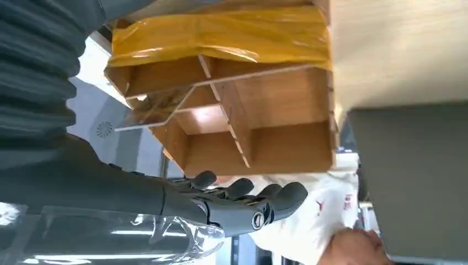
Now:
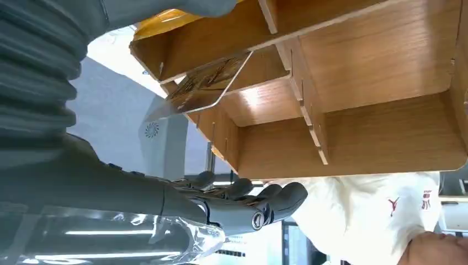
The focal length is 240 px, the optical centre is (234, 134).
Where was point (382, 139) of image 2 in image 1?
[286, 150]
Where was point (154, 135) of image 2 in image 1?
[107, 135]
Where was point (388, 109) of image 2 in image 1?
[292, 129]
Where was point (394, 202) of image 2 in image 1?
[321, 203]
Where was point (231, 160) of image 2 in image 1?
[179, 160]
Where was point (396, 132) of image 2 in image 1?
[295, 145]
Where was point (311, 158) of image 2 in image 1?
[238, 161]
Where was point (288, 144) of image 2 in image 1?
[224, 151]
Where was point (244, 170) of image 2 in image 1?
[189, 168]
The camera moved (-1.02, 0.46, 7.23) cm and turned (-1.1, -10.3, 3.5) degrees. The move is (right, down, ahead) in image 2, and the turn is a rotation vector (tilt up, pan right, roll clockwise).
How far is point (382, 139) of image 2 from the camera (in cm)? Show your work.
In image 1: (286, 150)
Lens distortion: small
Corrected for the turn = (286, 150) rotated by (1.1, 10.3, -3.5) degrees = (334, 141)
Shift in x = 334 - 382 = -48 px
Pixels from centre = 334 - 234 = 100 px
Depth = (focal length * move right - pixels from centre * move ahead) / shift = (240 * (-1.02) - 100 * 7.23) / (-48) = (-244.8 - 723) / (-48) = -967.8 / (-48) = 20.2 cm
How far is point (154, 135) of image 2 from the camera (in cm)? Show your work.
In image 1: (107, 135)
Lens distortion: small
Corrected for the turn = (107, 135) rotated by (1.1, 10.3, -3.5) degrees = (158, 136)
Shift in x = 158 - 154 = 4 px, too small to triangulate
Estimated depth: about 133.3 cm
